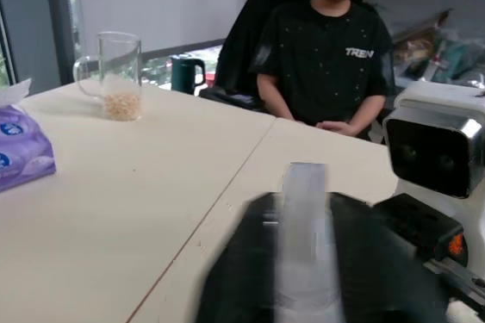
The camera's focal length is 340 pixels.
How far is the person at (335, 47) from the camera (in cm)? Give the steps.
True size ≈ 41.8 cm
Edge pixels: (264, 28), (392, 63)
Size in pixels = √((392 - 264)² + (63 - 28)²) = 133 px
Depth = focal length × true size / size in pixels = 340 × 41.8 / 133 = 106.9 cm
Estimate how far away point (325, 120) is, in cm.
107.4
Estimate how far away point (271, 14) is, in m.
1.066
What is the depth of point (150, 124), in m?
0.532
